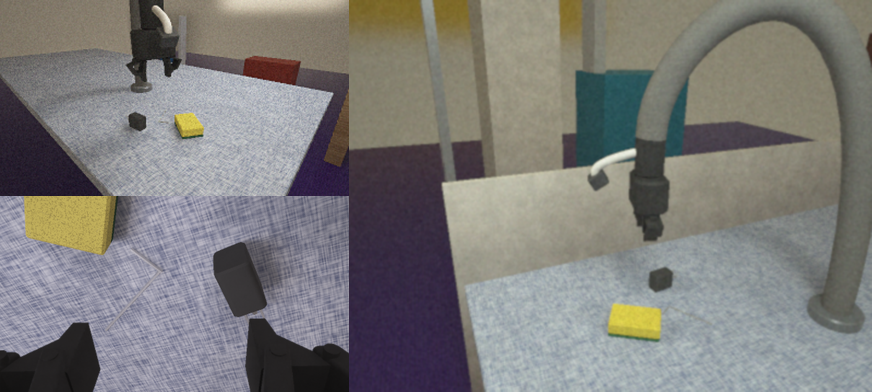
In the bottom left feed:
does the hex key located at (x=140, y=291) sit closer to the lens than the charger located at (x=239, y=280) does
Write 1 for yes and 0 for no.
0
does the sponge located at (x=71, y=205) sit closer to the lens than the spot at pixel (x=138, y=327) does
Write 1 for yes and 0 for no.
1
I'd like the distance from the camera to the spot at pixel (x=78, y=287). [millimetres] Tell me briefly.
The depth of the spot at pixel (x=78, y=287) is 277 mm.
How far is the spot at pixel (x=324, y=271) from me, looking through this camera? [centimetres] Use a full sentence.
In camera coordinates, the spot at pixel (x=324, y=271) has a depth of 25.0 cm.
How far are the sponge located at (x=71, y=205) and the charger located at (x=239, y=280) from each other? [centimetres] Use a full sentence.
The actual distance between the sponge located at (x=71, y=205) and the charger located at (x=239, y=280) is close to 12.2 cm.
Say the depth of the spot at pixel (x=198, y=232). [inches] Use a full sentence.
The spot at pixel (x=198, y=232) lies at roughly 9.5 in from the camera.
